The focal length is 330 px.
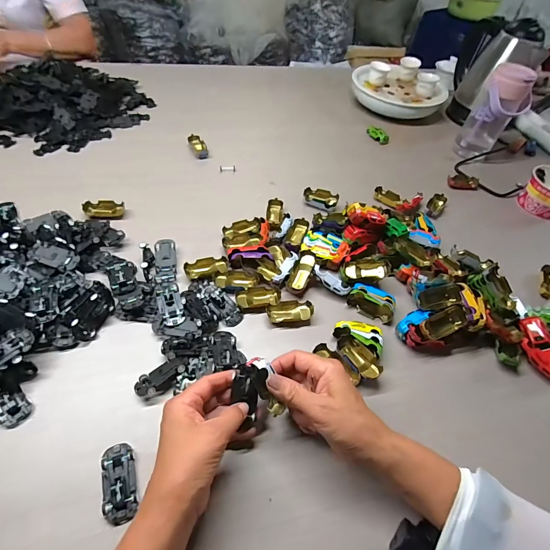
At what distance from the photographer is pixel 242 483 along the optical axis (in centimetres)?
33.6

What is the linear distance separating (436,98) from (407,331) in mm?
712

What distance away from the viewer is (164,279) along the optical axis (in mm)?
472

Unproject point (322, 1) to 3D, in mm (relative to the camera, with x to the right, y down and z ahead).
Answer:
(268, -1538, 1853)

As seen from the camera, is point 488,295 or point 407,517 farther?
point 488,295

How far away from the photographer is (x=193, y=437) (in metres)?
0.277

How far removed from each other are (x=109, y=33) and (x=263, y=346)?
85.20 inches

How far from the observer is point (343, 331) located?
426 millimetres

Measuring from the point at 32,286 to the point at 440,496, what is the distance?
50.0cm

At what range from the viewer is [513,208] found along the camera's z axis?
0.656 metres

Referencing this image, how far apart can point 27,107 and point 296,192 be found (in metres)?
0.561

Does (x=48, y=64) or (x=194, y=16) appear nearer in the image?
(x=48, y=64)

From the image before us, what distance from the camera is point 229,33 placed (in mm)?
2034

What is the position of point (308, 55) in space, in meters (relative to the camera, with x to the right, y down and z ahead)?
(0.205, -1.349, 2.024)

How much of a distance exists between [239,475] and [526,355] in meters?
0.395

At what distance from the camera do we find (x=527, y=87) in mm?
640

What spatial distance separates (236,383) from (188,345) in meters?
0.092

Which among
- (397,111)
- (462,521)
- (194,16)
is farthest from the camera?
(194,16)

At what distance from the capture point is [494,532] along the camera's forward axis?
0.877ft

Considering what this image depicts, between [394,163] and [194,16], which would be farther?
[194,16]

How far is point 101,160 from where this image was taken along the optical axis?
2.144 ft

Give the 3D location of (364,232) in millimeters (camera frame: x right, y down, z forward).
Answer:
(142, -68, 521)

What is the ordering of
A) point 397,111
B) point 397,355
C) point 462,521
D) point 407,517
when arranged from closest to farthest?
point 462,521, point 407,517, point 397,355, point 397,111
